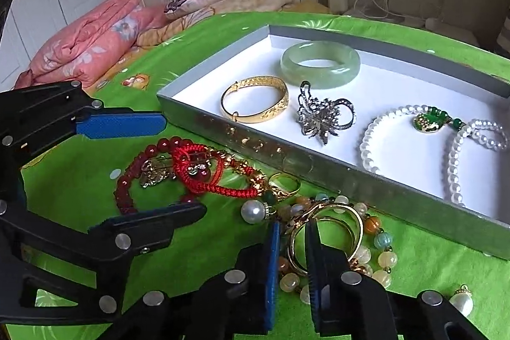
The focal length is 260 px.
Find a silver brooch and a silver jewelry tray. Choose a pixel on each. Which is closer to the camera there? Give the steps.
Silver brooch: pixel (317, 116), depth ~ 18.7 cm
Silver jewelry tray: pixel (500, 223), depth ~ 9.4 cm
Compare the depths: 9.4 < 18.7
Closer to the camera: silver jewelry tray
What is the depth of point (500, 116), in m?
0.18
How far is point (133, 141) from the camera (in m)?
0.21
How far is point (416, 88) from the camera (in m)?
0.22
